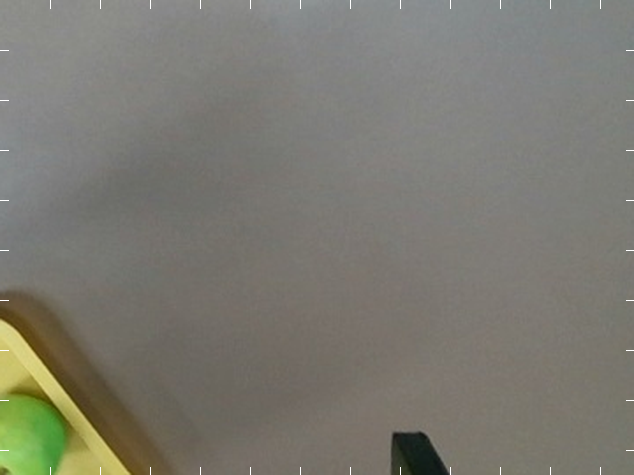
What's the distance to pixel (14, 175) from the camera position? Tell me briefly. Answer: Pixel (14, 175) has a depth from the camera of 49.5 centimeters.
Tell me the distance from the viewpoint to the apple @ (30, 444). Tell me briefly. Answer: Seen from the camera, the apple @ (30, 444) lies at a depth of 52.0 centimeters.
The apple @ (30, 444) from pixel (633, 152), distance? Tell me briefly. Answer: The straight-line distance between the apple @ (30, 444) and pixel (633, 152) is 50.2 centimeters.
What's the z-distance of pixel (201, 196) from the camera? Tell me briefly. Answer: Pixel (201, 196) is at a depth of 50.9 centimeters.
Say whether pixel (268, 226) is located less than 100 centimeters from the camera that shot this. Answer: Yes
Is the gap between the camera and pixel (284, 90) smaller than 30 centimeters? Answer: No
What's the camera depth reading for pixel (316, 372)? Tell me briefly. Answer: The distance from the camera to pixel (316, 372) is 57.0 centimeters.
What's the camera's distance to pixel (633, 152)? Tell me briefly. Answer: The depth of pixel (633, 152) is 51.2 centimeters.
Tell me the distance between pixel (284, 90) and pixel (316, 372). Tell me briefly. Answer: The actual distance between pixel (284, 90) and pixel (316, 372) is close to 23.3 centimeters.
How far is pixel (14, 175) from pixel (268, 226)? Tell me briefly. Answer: The estimated distance from pixel (268, 226) to pixel (14, 175) is 19.7 centimeters.
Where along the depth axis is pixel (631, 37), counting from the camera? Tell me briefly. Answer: The camera is separated from pixel (631, 37) by 48.1 centimeters.
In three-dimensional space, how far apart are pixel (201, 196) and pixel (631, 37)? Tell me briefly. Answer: Taking depth into account, pixel (201, 196) and pixel (631, 37) are 31.9 centimeters apart.
